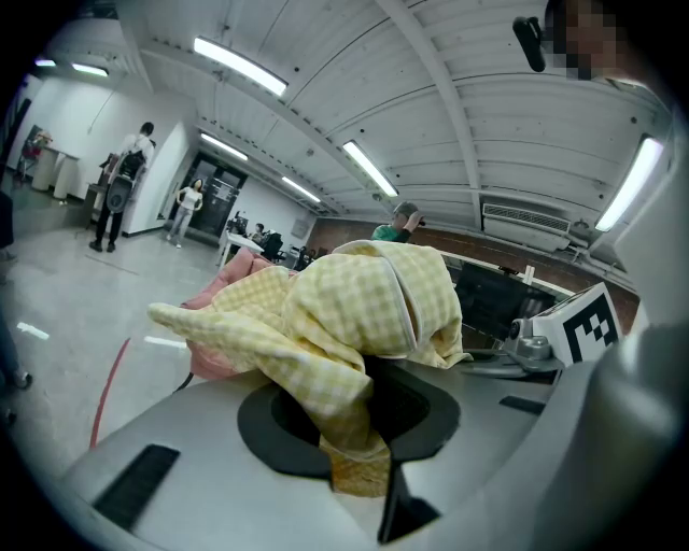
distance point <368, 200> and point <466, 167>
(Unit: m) 2.79m
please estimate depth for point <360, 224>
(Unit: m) 4.46m
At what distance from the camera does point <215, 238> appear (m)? 4.24m
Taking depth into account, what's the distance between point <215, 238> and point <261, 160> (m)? 2.76m
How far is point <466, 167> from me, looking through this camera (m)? 1.46m
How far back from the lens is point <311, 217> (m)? 5.61m
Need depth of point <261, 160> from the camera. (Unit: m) 3.31m
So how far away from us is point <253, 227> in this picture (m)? 4.53m
